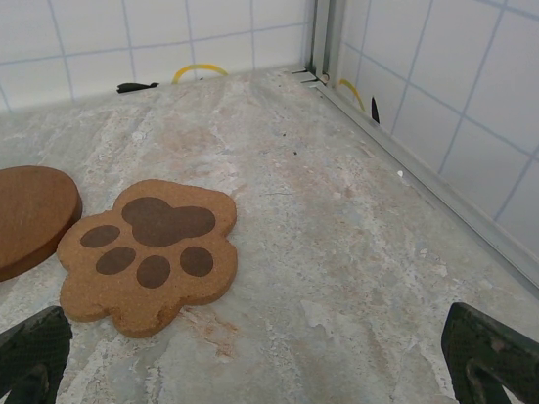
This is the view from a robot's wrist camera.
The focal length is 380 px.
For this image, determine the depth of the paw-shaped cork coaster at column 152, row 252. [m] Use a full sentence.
The paw-shaped cork coaster at column 152, row 252 appears at a camera distance of 0.242 m.
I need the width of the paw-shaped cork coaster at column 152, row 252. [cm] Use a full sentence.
Width-wise, the paw-shaped cork coaster at column 152, row 252 comes in at 11.1 cm.
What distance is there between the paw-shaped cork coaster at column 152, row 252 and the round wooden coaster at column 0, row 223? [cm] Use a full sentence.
Going straight from the paw-shaped cork coaster at column 152, row 252 to the round wooden coaster at column 0, row 223 covers 10.9 cm.
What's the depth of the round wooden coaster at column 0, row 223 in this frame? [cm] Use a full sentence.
From the viewpoint of this photo, the round wooden coaster at column 0, row 223 is 25.7 cm away.
